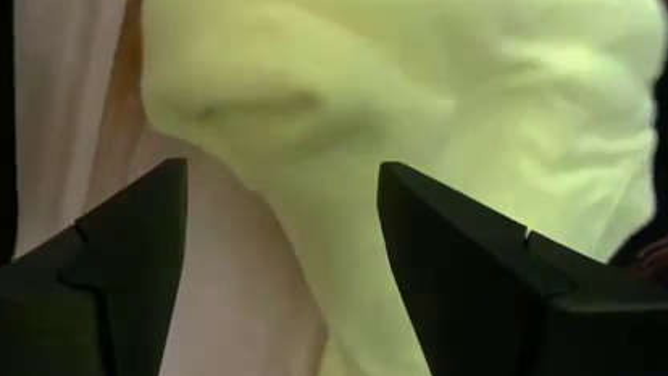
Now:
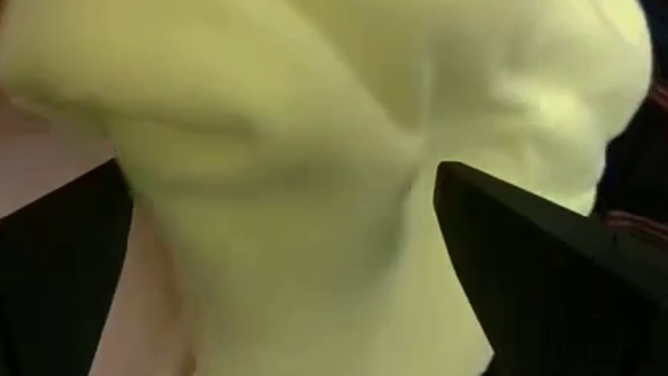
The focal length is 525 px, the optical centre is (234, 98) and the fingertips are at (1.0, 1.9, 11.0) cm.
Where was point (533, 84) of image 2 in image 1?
[540, 44]
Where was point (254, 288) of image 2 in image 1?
[343, 236]
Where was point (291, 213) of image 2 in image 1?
[354, 172]
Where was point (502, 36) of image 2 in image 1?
[489, 15]
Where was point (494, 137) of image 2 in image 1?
[517, 91]
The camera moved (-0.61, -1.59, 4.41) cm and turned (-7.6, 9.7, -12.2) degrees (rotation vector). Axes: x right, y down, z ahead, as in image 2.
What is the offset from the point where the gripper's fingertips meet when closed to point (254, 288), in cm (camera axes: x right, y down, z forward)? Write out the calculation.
In image 1: (343, 236)
Lens distortion: small
Without the rotation = (343, 236) rotated by (7.6, -9.7, 12.2) degrees = (229, 172)
Disparity in y = 172 - 288 = -116 px
Pixels from centre = 172 - 98 = 74 px
Depth = (focal length * move down - pixels from centre * move ahead) / disparity = (525 * (-1.59) - 74 * 4.41) / (-116) = (-834.75 - 326.34) / (-116) = -1161.09 / (-116) = 10.0 cm
Right of the camera = (x - centre x) * depth / focal length = (254 - 234) * 10.0 / 525 = 0.4 cm
Down from the camera = (y - centre y) * depth / focal length = (288 - 98) * 10.0 / 525 = 3.6 cm
Offset = (right, down, depth) - fingertips = (0.4, 3.6, 10.0) - (1.0, 1.9, 11.0) = (-0.6, 1.7, -1.0) cm
Between the fingers? maybe
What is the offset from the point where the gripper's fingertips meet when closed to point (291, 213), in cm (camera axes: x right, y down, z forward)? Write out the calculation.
In image 1: (354, 172)
Lens distortion: small
Without the rotation = (354, 172) rotated by (7.6, -9.7, 12.2) degrees = (252, 115)
Disparity in y = 115 - 213 = -98 px
Pixels from centre = 115 - 98 = 17 px
Depth = (focal length * move down - pixels from centre * move ahead) / disparity = (525 * (-1.59) - 17 * 4.41) / (-98) = (-834.75 - 74.97) / (-98) = -909.72 / (-98) = 9.3 cm
Right of the camera = (x - centre x) * depth / focal length = (291 - 234) * 9.3 / 525 = 1.0 cm
Down from the camera = (y - centre y) * depth / focal length = (213 - 98) * 9.3 / 525 = 2.0 cm
Offset = (right, down, depth) - fingertips = (1.0, 2.0, 9.3) - (1.0, 1.9, 11.0) = (0.0, 0.1, -1.7) cm
Between the fingers? yes
